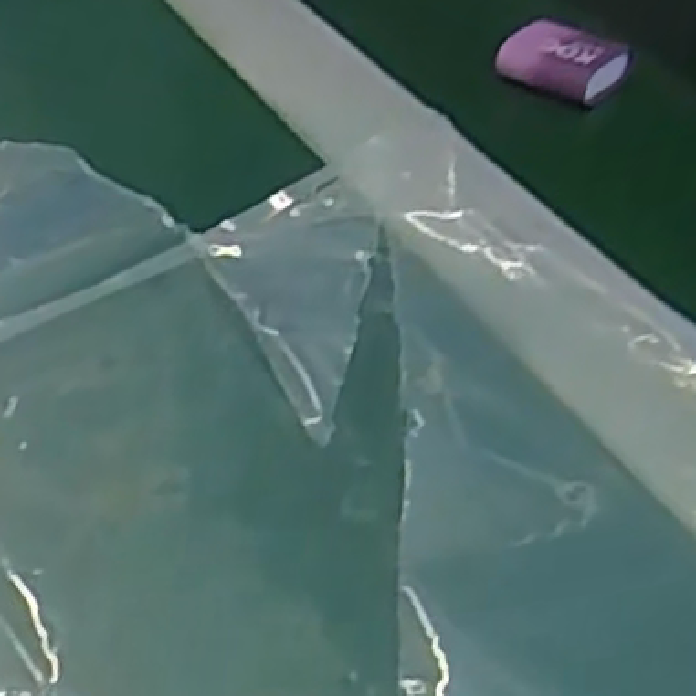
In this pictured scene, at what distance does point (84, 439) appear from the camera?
0.345 m

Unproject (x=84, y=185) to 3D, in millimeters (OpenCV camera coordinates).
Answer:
(-89, -55, 421)

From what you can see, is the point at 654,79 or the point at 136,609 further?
the point at 654,79

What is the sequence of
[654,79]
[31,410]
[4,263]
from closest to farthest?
[31,410], [4,263], [654,79]

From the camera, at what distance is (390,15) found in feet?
2.276

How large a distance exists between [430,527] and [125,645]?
0.079 meters

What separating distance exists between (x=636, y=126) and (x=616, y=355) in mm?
184

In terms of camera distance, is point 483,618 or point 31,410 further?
point 31,410

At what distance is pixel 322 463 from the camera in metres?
0.332

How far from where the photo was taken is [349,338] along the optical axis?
0.355m

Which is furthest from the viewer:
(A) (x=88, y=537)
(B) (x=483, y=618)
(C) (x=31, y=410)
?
(C) (x=31, y=410)

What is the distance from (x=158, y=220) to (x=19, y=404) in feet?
0.256

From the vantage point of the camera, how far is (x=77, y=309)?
38.1 centimetres

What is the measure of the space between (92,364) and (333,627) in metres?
0.123

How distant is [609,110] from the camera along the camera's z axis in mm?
501

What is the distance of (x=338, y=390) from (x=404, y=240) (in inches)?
2.39

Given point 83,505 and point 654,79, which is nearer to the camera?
point 83,505

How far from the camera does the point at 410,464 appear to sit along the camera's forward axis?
12.50 inches

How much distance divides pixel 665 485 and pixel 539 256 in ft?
0.284

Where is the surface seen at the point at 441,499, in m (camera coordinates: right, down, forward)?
(0.023, 0.038, 0.310)

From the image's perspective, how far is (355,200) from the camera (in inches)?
15.83

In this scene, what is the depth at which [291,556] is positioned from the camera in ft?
1.002

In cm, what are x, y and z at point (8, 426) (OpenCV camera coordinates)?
(-9.7, 2.2, 34.8)
